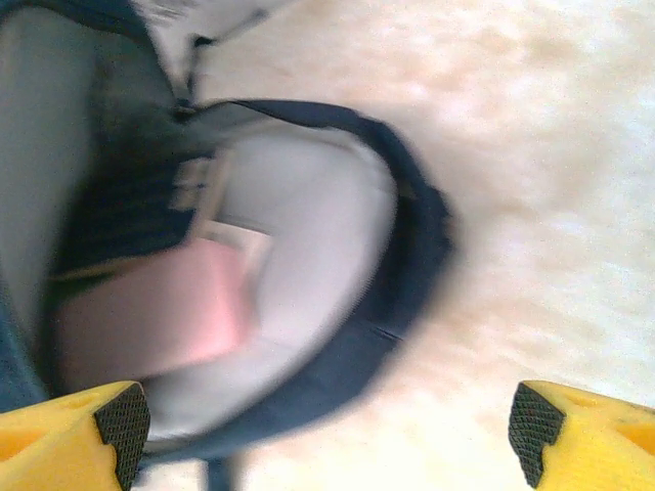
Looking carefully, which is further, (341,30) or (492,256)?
(341,30)

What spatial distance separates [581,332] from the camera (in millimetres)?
233

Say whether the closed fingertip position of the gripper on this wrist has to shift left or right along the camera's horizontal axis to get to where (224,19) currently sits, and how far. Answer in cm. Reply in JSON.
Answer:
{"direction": "left", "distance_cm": 14.7}

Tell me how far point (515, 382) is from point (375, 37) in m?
0.343

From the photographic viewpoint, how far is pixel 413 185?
0.237 meters

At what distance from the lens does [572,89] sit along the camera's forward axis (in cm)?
28.4

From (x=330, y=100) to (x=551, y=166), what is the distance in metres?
0.221

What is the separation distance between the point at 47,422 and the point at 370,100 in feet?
1.191

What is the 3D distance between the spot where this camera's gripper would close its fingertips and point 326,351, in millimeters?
133

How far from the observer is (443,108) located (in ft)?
1.094

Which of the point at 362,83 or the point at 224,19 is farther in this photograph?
the point at 224,19

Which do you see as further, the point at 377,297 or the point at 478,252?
the point at 478,252

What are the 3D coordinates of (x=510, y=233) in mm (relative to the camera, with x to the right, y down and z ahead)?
(124, -11, 273)

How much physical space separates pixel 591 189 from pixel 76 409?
0.290m

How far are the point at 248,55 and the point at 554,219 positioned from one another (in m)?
0.421

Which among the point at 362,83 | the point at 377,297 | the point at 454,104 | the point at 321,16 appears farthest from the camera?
the point at 321,16

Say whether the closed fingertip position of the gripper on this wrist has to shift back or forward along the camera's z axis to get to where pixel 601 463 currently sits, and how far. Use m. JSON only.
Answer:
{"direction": "back", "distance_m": 0.029}

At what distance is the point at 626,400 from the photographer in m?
0.213

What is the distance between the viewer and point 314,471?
28.6cm

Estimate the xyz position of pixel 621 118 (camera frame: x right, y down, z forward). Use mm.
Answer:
(193, -86, 261)

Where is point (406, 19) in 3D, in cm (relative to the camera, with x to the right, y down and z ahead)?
(7.7, -22.5, 39.0)

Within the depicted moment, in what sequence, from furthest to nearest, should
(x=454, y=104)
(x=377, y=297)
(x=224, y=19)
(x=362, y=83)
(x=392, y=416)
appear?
1. (x=224, y=19)
2. (x=362, y=83)
3. (x=454, y=104)
4. (x=392, y=416)
5. (x=377, y=297)

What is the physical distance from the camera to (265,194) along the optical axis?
11.42 inches

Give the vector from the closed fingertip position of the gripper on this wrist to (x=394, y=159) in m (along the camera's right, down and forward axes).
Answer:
(0.041, -0.092, 0.157)

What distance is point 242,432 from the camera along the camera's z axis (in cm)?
23.2

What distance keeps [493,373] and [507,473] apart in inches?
2.16

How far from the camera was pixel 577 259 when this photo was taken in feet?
0.809
